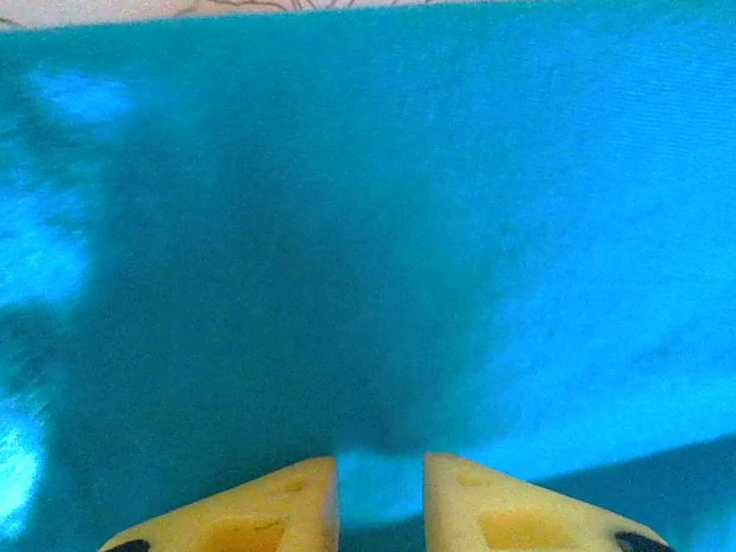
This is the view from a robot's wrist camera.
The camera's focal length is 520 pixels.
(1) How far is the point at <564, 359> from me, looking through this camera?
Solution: The point at <564, 359> lies at roughly 3.9 inches from the camera.
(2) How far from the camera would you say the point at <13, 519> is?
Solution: From the lens, the point at <13, 519> is about 3.3 inches away.
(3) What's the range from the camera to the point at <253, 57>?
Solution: From the viewpoint of this photo, the point at <253, 57> is 2.7 inches away.
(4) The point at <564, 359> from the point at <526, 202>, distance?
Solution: Going straight from the point at <564, 359> to the point at <526, 202> covers 1.3 inches.
